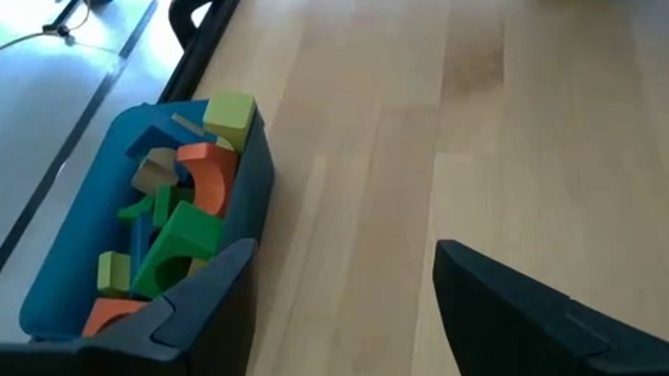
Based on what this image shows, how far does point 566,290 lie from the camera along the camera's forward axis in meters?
0.282

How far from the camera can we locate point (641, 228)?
294mm

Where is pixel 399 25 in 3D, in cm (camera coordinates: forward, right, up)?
(45.2, 6.2, 15.7)

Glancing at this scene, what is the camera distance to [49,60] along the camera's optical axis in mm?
2316

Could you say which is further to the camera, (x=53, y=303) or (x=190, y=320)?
(x=53, y=303)

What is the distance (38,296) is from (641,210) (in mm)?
383

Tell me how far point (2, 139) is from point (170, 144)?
222.7cm

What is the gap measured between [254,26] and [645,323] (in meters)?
0.430

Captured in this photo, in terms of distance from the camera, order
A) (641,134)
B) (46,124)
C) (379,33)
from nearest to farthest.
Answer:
(641,134) → (379,33) → (46,124)

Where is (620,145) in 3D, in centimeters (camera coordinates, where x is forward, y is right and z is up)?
(32.9, 19.2, 2.9)

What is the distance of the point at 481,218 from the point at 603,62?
168 millimetres

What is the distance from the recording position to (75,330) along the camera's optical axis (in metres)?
0.298

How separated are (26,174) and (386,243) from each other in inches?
79.43

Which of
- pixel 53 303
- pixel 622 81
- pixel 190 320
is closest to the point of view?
pixel 190 320

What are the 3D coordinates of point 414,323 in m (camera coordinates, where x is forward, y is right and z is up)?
(0.289, 0.048, -0.083)

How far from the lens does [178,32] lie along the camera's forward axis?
1.700 feet

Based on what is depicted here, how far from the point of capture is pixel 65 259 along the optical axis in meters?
0.304

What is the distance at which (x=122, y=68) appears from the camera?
7.003 feet

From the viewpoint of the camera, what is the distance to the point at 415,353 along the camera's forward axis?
0.278 metres

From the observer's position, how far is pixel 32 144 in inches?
76.79

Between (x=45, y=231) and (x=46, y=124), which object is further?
(x=46, y=124)

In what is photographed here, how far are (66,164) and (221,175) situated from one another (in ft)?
6.032

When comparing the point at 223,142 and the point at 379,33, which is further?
the point at 379,33
